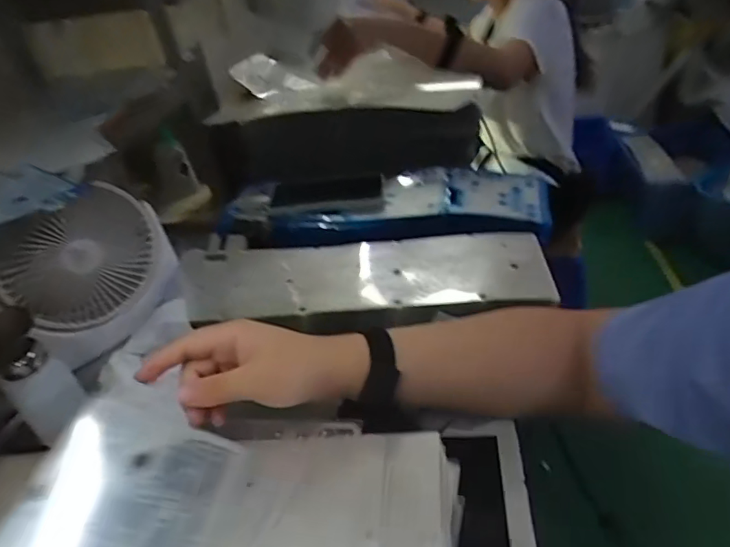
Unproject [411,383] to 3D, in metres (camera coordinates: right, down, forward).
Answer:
(0.038, 0.090, 0.422)

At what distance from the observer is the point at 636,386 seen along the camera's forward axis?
0.387 m

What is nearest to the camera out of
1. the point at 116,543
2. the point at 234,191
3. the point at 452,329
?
the point at 116,543

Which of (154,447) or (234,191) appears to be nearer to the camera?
(154,447)

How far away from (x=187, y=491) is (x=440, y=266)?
342 millimetres

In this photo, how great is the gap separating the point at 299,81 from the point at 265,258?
0.470m

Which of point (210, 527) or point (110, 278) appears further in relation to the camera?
point (110, 278)

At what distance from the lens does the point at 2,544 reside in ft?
1.018

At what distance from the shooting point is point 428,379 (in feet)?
1.394

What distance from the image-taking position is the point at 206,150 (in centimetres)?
82.0

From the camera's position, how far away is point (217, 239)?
2.241ft

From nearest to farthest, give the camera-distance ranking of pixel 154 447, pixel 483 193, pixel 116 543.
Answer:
1. pixel 116 543
2. pixel 154 447
3. pixel 483 193

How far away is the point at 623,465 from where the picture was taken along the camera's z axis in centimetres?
56.1

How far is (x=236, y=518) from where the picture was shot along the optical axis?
0.352m

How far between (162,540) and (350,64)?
78.4 cm

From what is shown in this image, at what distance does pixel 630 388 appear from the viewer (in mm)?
390

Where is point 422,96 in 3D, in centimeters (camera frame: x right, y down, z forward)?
(8.8, -26.9, 78.2)

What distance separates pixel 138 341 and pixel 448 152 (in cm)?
58.9

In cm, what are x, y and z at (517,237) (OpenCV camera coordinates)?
(18.5, -4.4, 62.8)

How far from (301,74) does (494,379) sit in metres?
0.722

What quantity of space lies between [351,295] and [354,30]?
0.483m

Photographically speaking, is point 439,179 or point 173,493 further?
point 439,179

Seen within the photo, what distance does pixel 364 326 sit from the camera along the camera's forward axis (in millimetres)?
548
